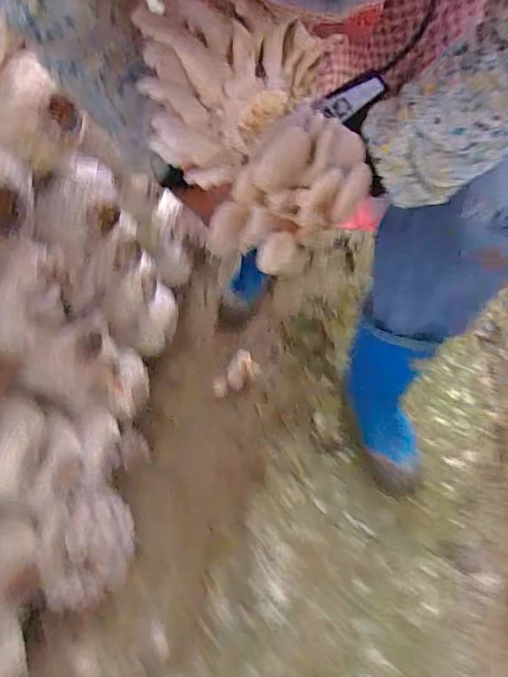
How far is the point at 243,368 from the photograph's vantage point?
1.041 m

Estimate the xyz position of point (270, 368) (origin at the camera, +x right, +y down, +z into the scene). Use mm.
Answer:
(35, 63, 1034)

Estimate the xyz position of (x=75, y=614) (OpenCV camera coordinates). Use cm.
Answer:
(-29.9, 46.4, 81.9)

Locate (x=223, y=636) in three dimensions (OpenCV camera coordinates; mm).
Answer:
(-46, 454, 738)

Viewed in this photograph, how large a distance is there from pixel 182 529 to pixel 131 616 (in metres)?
0.160

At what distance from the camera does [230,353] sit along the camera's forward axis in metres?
1.070

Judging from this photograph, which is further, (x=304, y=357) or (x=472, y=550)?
(x=304, y=357)

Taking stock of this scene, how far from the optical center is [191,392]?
3.395ft

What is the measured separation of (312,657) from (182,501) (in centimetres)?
35.9

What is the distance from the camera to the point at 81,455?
2.538 ft

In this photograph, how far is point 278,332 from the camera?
107.3cm

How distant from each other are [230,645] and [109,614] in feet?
0.792

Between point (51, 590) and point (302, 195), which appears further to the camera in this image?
point (51, 590)

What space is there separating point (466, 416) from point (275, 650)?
474 mm

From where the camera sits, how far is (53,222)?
2.158 ft

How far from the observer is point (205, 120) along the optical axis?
0.354m

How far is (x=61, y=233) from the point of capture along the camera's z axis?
2.177 feet

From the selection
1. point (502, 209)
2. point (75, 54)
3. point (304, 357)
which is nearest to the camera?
point (75, 54)

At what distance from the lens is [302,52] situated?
1.149 feet

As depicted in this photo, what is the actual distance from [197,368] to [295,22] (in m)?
0.798

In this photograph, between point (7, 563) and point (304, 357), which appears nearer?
point (7, 563)

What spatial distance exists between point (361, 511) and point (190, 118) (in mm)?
614

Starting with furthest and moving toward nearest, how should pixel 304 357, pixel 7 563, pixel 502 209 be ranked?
pixel 304 357 > pixel 7 563 > pixel 502 209
